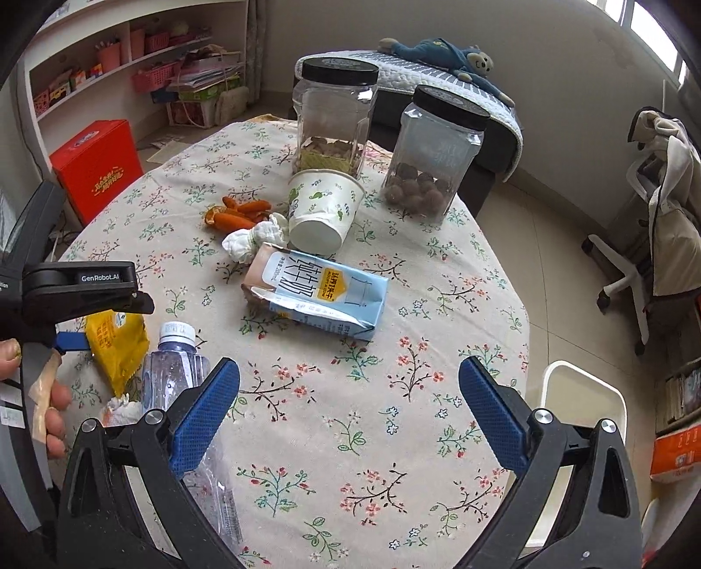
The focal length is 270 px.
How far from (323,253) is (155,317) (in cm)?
18.5

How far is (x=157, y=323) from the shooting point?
20.9 cm

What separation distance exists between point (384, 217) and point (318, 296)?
0.489 ft

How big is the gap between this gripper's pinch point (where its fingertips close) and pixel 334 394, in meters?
0.091

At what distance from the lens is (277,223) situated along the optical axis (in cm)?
25.1

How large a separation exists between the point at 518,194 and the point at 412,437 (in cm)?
116.6

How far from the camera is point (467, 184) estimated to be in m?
0.562

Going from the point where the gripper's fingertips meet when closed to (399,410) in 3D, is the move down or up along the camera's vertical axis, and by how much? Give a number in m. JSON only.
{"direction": "down", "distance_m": 0.065}

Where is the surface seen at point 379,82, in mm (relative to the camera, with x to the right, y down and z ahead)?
(62, -439, 461)

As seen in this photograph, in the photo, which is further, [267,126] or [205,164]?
[267,126]

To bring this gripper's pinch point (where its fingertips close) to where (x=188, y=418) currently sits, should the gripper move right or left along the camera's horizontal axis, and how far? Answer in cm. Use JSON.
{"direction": "left", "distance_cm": 5.3}

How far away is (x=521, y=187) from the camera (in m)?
1.010

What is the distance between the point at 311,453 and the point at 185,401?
135mm

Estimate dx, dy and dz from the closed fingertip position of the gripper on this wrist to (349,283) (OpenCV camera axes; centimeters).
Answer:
(-0.2, -3.9, 9.7)

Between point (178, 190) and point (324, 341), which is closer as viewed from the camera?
point (324, 341)

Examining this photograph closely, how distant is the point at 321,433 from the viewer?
185 millimetres

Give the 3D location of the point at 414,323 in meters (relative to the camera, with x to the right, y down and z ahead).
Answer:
(0.060, 0.035, 0.251)

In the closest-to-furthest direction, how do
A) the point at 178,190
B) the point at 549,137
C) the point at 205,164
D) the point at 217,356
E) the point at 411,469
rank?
1. the point at 411,469
2. the point at 217,356
3. the point at 178,190
4. the point at 205,164
5. the point at 549,137

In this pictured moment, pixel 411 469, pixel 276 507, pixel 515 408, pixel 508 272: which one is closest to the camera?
pixel 515 408

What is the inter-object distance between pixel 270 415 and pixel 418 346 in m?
0.141

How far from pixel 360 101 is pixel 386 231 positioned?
0.159 m

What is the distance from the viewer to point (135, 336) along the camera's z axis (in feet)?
0.551

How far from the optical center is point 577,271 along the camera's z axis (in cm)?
77.0

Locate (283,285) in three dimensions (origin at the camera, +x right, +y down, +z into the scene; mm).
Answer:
(-57, -1, 225)

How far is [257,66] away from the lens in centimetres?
92.5

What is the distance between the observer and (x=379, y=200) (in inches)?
13.59

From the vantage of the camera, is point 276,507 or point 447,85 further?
point 447,85
